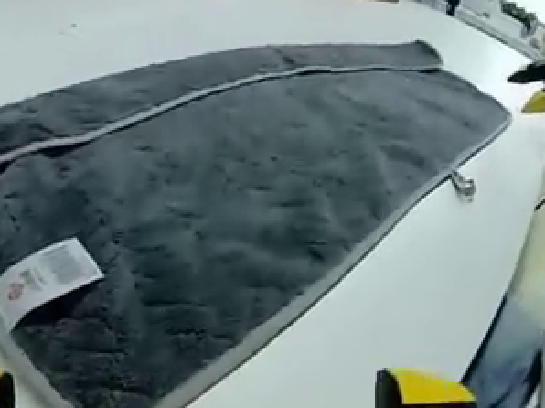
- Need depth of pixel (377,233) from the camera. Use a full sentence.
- The distance between the lens and pixel (377,233) is 24.9 centimeters.
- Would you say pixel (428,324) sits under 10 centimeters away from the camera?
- No.
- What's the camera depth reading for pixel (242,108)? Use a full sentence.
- Pixel (242,108) lies at roughly 33.2 centimeters from the camera.
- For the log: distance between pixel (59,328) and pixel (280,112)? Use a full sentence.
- Between pixel (59,328) and pixel (280,112), the distance is 26.1 centimeters.
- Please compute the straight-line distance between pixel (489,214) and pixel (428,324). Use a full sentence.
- Pixel (489,214) and pixel (428,324) are 15.8 centimeters apart.
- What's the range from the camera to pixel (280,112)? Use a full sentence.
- Measured from the camera, pixel (280,112) is 34.2 centimeters away.
